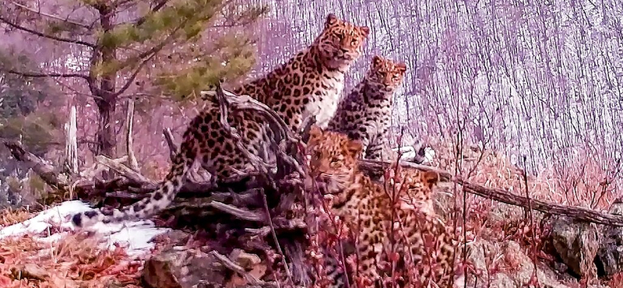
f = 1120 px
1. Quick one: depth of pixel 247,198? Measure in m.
4.38
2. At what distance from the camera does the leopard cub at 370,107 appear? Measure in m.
4.62
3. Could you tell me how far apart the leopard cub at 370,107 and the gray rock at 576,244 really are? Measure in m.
1.02
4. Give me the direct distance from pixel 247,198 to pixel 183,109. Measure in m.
0.74
